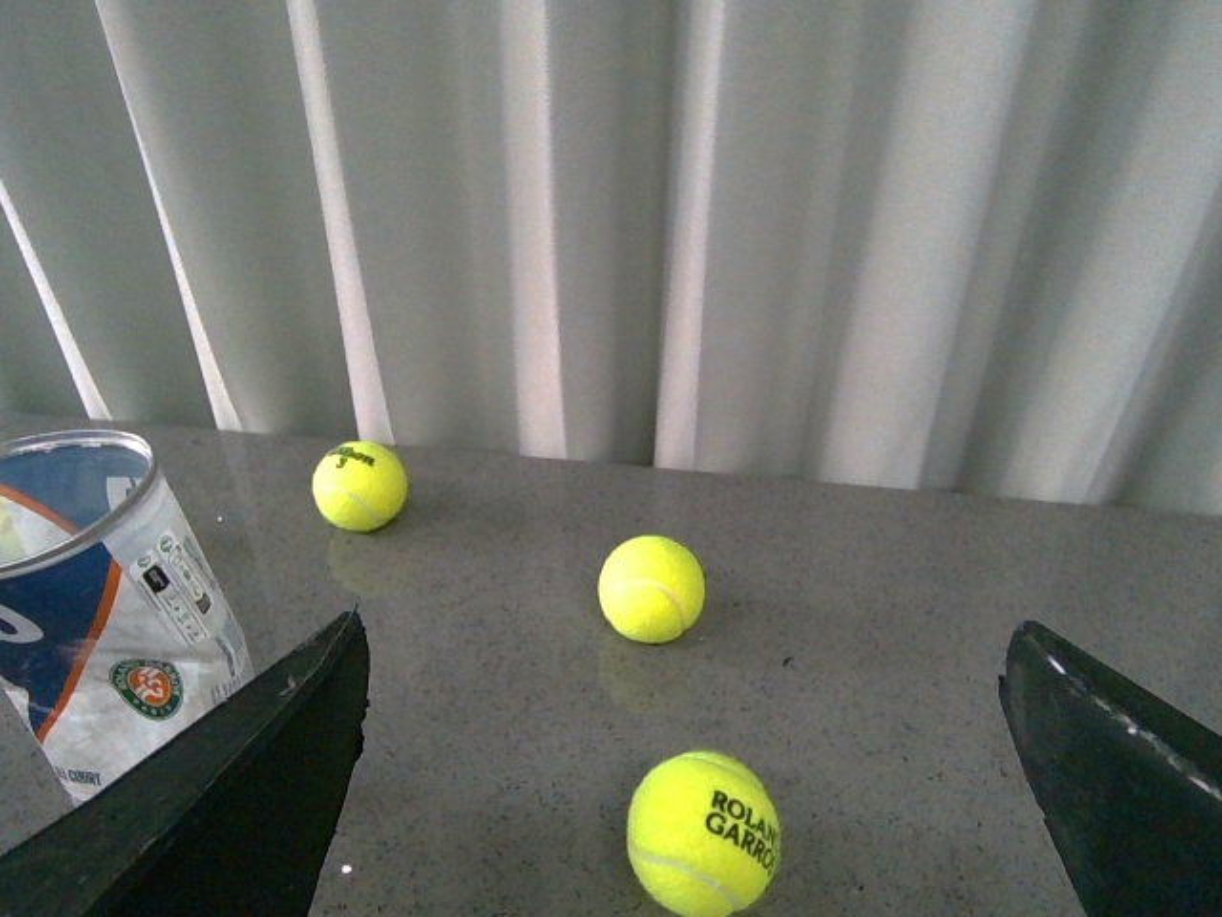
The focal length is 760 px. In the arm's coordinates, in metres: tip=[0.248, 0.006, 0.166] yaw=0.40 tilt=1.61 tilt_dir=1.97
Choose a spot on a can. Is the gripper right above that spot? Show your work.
Can: at (105, 612)
Where the gripper would land: below the picture
Gap right in the picture: about -0.184 m
Gap up in the picture: about 0.129 m
Picture right, in the arm's axes = (cos(yaw), sin(yaw)) = (cos(0.40), sin(0.40)) = (0.921, 0.389)
Picture up, in the arm's axes = (-sin(yaw), cos(yaw)) = (-0.389, 0.921)
Move = gap right * picture right + gap up * picture up = -0.184 * (0.921, 0.389) + 0.129 * (-0.389, 0.921) = (-0.220, 0.047) m
Target = tip + move = (0.248, 0.006) + (-0.220, 0.047) = (0.028, 0.053) m
Distance to move = sqrt((-0.220)^2 + 0.047^2) = 0.225 m
Lined up (within 0.02 m)? 0.225 >= 0.02, so no
